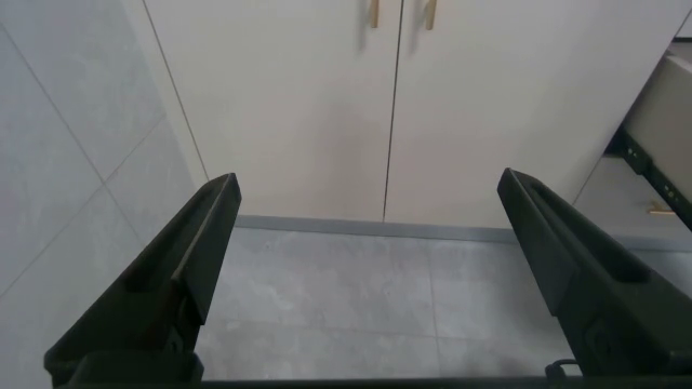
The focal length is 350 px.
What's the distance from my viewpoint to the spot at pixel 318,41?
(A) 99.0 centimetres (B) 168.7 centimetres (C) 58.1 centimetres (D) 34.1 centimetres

(C)

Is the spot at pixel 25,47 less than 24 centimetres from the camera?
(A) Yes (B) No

(B)

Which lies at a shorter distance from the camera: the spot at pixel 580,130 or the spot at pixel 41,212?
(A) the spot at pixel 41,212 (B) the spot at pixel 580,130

(A)

